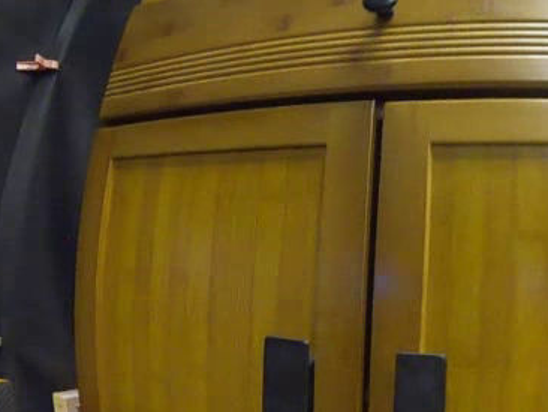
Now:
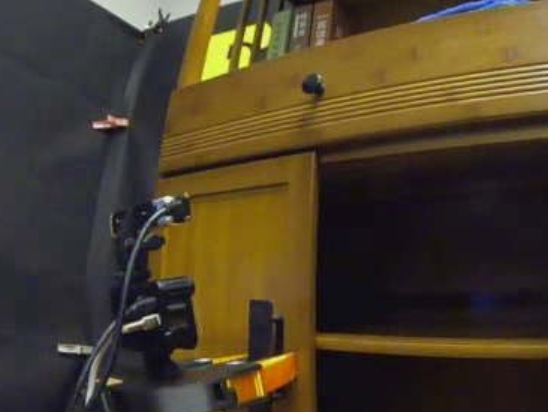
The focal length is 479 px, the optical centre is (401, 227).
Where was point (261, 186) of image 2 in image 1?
[276, 146]
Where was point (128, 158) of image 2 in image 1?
[53, 108]
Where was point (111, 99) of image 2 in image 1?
[43, 37]
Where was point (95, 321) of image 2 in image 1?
[3, 307]
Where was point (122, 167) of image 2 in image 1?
[45, 119]
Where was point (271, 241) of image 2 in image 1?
[292, 235]
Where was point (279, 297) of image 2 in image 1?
[304, 325]
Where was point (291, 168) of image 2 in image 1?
[332, 121]
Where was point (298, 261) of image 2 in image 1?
[342, 270]
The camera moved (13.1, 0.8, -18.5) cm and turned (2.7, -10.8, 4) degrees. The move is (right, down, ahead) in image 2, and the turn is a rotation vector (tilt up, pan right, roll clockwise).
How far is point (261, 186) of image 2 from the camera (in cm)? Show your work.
Same point in image 1: (276, 146)
Lens distortion: too large to triangulate
Depth ≈ 53.5 cm
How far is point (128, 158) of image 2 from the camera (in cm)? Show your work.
Same point in image 1: (53, 108)
Lens distortion: too large to triangulate
Depth ≈ 117.8 cm
